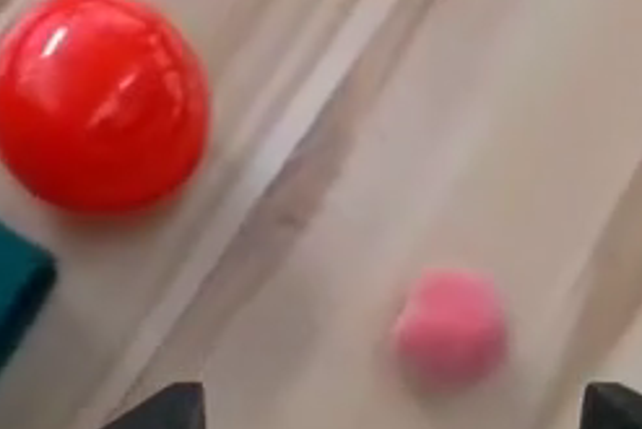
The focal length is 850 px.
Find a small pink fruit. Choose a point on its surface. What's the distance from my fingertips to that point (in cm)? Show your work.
Where the fingertips would meet: pixel (410, 427), depth ≈ 11.0 cm
Small pink fruit: pixel (450, 326), depth ≈ 24.9 cm
Forward = object depth − fingertip depth = 24.9 − 11.0 = 13.9 cm
Right of the fingertips ≈ 2.5 cm
Down from the fingertips ≈ -0.5 cm
Total distance = √(forward² + right² + down²) = √(13.9² + 2.5² + (-0.5)²) = 14.1 cm
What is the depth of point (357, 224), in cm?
26.9
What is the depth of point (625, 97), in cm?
30.7
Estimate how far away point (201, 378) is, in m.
0.247
